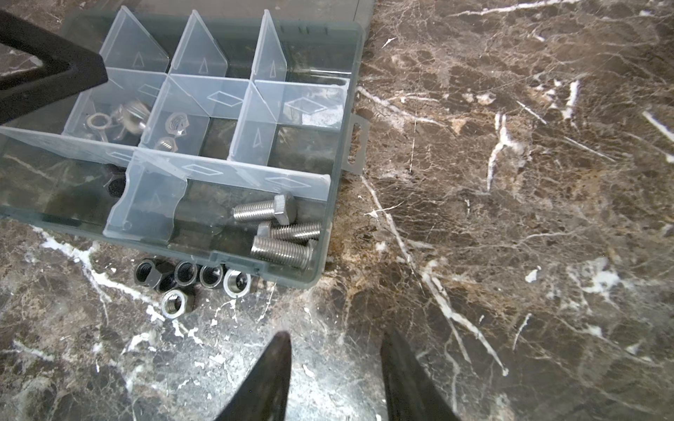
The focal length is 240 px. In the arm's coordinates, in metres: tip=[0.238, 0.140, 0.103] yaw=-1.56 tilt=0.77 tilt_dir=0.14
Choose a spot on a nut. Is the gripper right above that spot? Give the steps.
Nut: pixel (176, 301)
Where the gripper would land: (349, 313)
Error right in the image: about -0.148 m
Error up in the image: about 0.008 m
Image right, in the arm's axes = (cos(yaw), sin(yaw)) = (cos(-1.56), sin(-1.56)) = (0.011, -1.000)
Image up, in the arm's axes = (-sin(yaw), cos(yaw)) = (1.000, 0.011)
Move = error right * image right + error up * image up = -0.148 * (0.011, -1.000) + 0.008 * (1.000, 0.011) = (0.006, 0.148) m
Goal = tip + move = (0.238, 0.140) + (0.006, 0.148) = (0.244, 0.288) m
Length of the move = sqrt(0.006^2 + 0.148^2) = 0.148 m
Lined up (within 0.02 m)? 0.148 >= 0.02, so no
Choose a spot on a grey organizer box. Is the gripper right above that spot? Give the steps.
Grey organizer box: pixel (190, 95)
Where the gripper would land: (349, 313)
Error right in the image: about -0.135 m
Error up in the image: about 0.172 m
Image right, in the arm's axes = (cos(yaw), sin(yaw)) = (cos(-1.56), sin(-1.56)) = (0.011, -1.000)
Image up, in the arm's axes = (-sin(yaw), cos(yaw)) = (1.000, 0.011)
Move = error right * image right + error up * image up = -0.135 * (0.011, -1.000) + 0.172 * (1.000, 0.011) = (0.171, 0.137) m
Goal = tip + move = (0.238, 0.140) + (0.171, 0.137) = (0.409, 0.277) m
Length of the move = sqrt(0.171^2 + 0.137^2) = 0.219 m
Lined up (within 0.02 m)? 0.219 >= 0.02, so no
